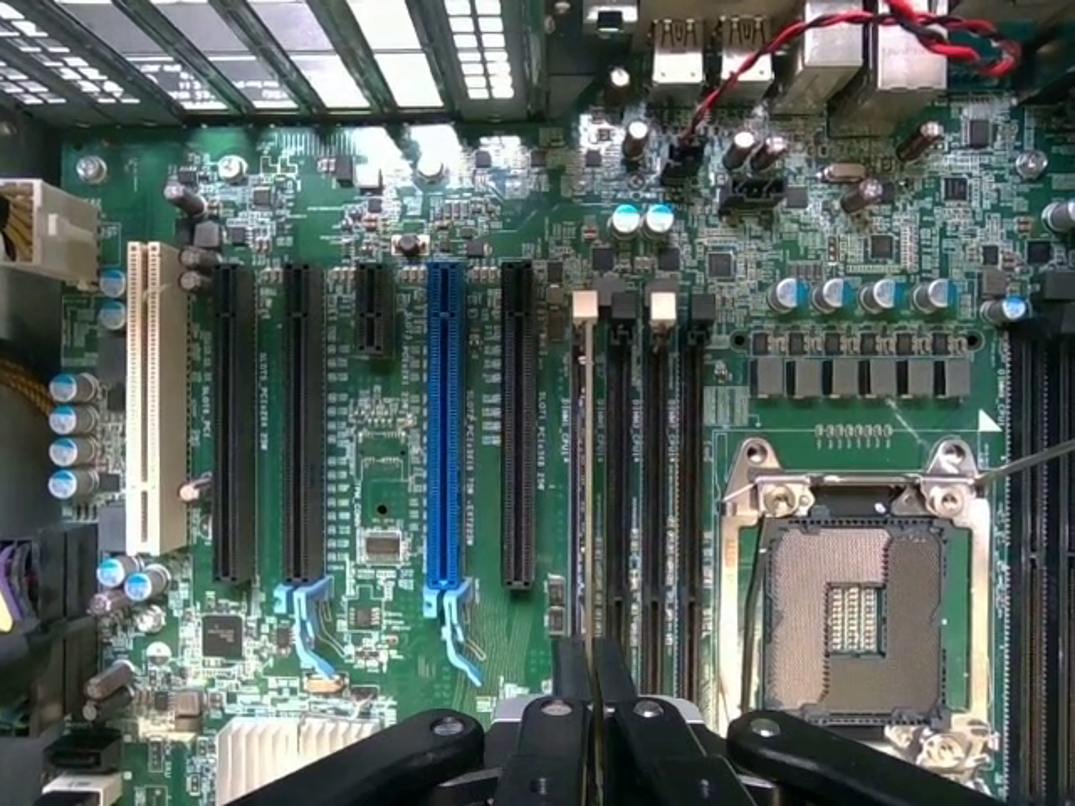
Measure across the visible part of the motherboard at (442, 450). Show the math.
Physical span ≈ 27.3 cm
Opposite edges: (54, 455), (1011, 443)
Span in the image = √((1011 − 54)² + (455 − 443)²) = 957 px
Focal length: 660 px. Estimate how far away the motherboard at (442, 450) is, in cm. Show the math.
Depth = focal length × physical span / span in the image = 660 × 27.3 / 957 = 18.8 cm
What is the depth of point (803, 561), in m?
0.19
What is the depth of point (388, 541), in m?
0.19
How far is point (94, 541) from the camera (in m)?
0.19
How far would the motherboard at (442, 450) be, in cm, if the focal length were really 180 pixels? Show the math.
Depth = focal length × physical span / span in the image = 180 × 27.3 / 957 = 5.1 cm
